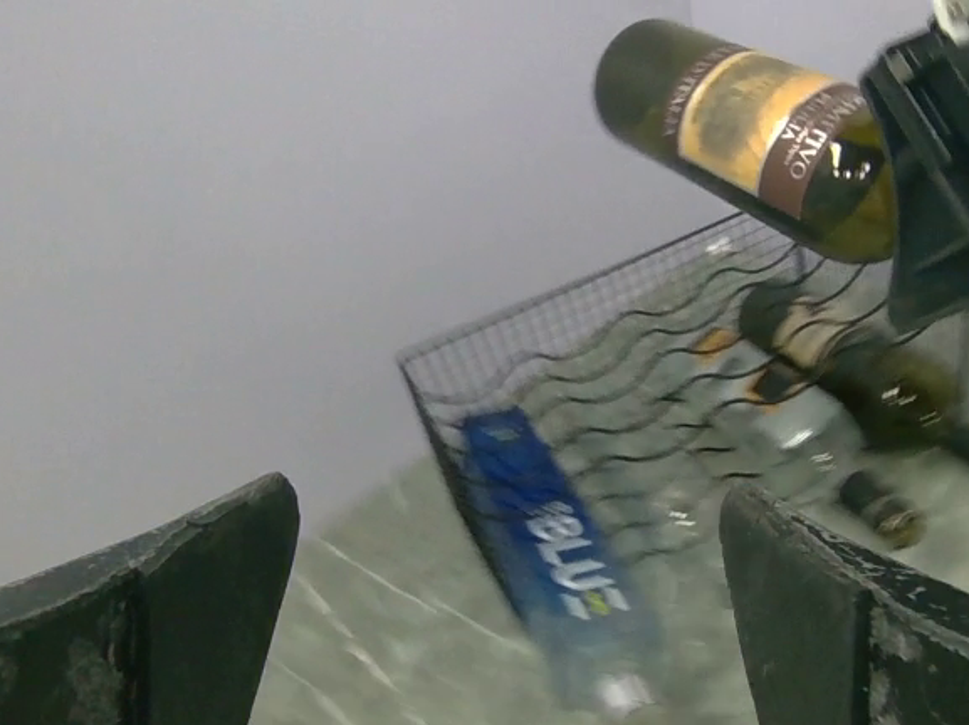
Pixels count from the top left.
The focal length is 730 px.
Which of the blue bottle near column 580, row 605 or the wine bottle near column 748, row 121 would come nearer the other if slid leftward in the camera's view?
a) the wine bottle
b) the blue bottle
Answer: a)
With image x growing to the right, if the target is the wine bottle near column 748, row 121 and the gripper is at the blue bottle near column 580, row 605, is the error (target x minus gripper x) negative or positive?
a) positive
b) negative
Answer: a)
